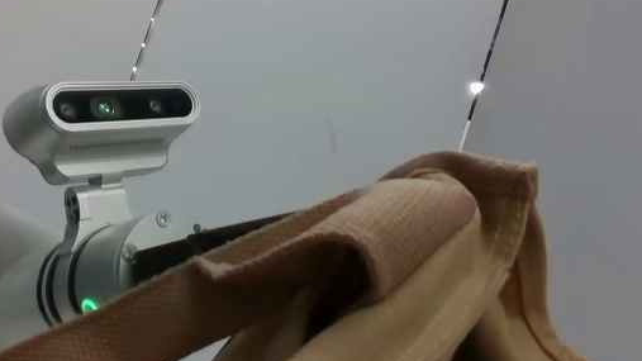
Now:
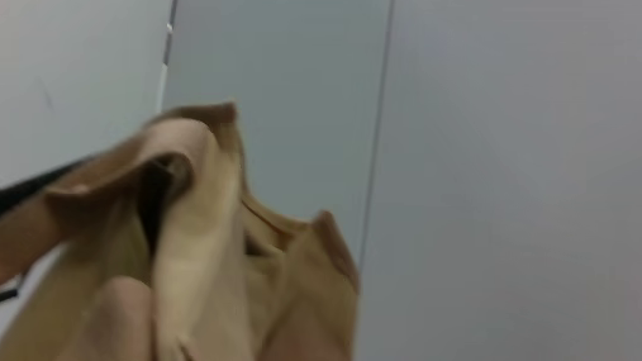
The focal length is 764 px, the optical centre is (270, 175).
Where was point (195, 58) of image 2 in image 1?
[511, 109]
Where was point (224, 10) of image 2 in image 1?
[557, 53]
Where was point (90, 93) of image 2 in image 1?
[381, 137]
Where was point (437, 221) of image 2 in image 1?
out of view
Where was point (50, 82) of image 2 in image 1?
[338, 121]
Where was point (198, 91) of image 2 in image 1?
[509, 148]
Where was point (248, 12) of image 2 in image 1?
[589, 55]
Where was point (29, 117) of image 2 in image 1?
[311, 156]
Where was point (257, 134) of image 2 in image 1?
[581, 210]
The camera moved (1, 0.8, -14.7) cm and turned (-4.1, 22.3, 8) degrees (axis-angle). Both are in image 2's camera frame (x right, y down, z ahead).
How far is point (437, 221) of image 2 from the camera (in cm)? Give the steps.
Match in image 1: out of view, so can't triangulate
Estimated depth ≈ 73.1 cm
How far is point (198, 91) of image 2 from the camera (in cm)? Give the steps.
Match in image 1: (509, 148)
Lens distortion: small
Corrected for the turn = (509, 148) rotated by (4.1, -22.3, -8) degrees = (196, 83)
Disparity in y = 83 − 91 = -8 px, too small to triangulate
Estimated depth ≈ 102.9 cm
